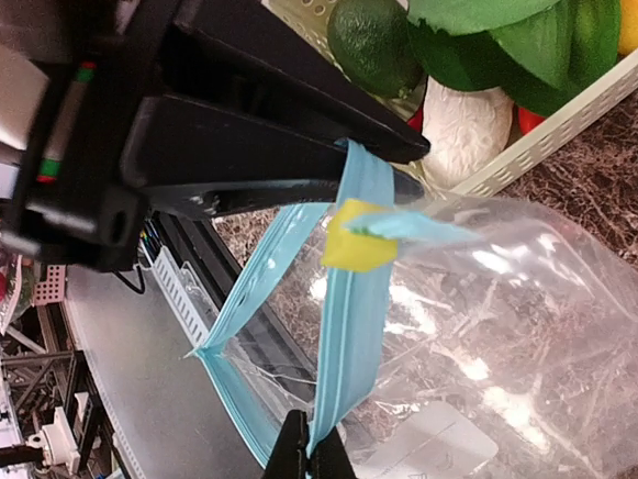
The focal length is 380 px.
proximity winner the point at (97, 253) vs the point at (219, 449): The point at (97, 253).
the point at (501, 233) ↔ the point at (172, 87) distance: 17.2 centimeters.
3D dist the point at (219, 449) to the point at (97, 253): 39.5 centimeters.
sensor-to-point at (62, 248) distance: 7.1 centimeters.
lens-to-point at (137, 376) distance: 50.7 centimeters.
